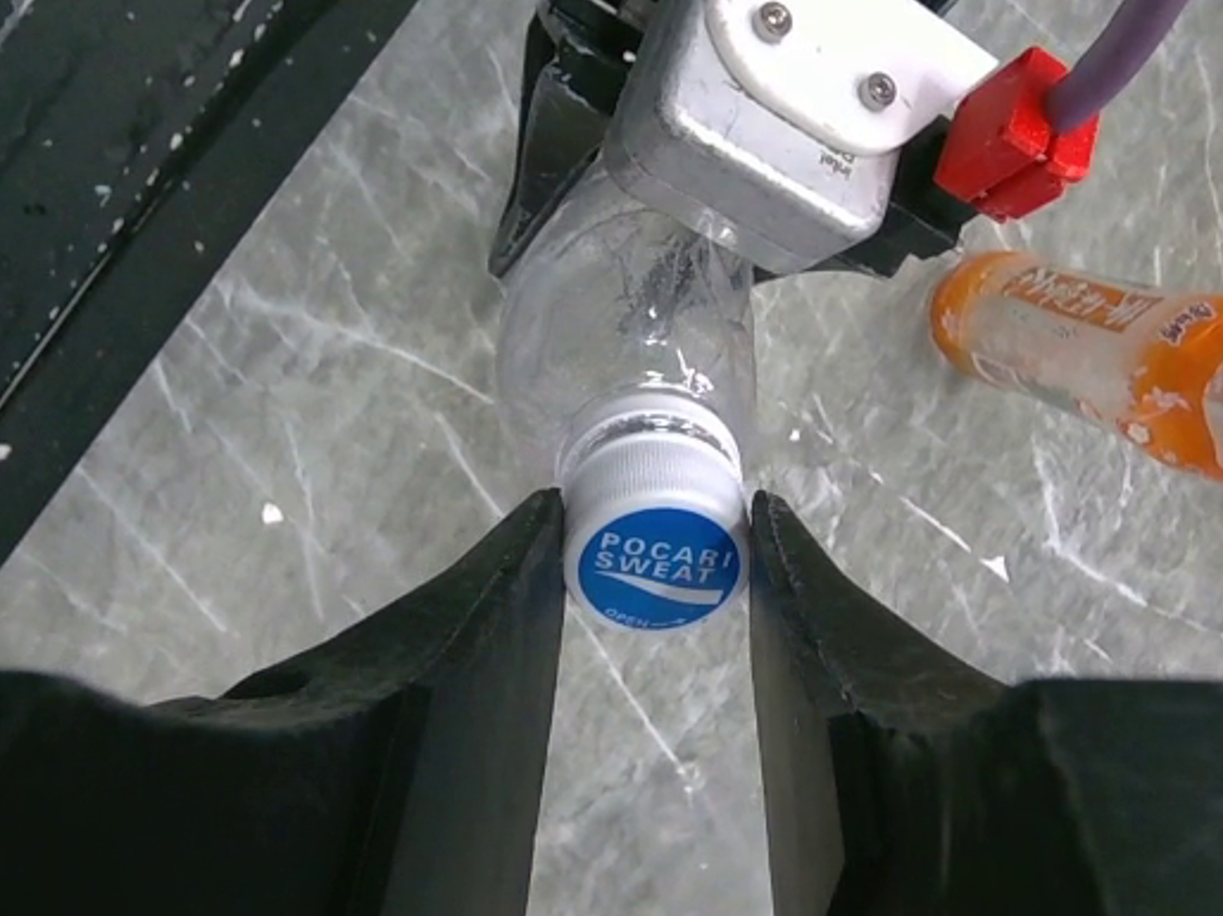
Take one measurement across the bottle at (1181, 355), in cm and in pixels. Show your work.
Actual size ≈ 5.9 cm
Endpoints: (1140, 446), (1209, 295)
Apparent size = √((1209 − 1140)² + (446 − 295)²) = 166 px
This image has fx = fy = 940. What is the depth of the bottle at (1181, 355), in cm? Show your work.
Distance = focal length × actual size / apparent size = 940 × 5.9 / 166 = 33.4 cm
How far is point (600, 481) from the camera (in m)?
0.14
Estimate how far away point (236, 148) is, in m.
0.36
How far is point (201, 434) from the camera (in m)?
0.38
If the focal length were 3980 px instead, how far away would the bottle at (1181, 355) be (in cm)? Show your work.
Distance = focal length × actual size / apparent size = 3980 × 5.9 / 166 = 141.5 cm
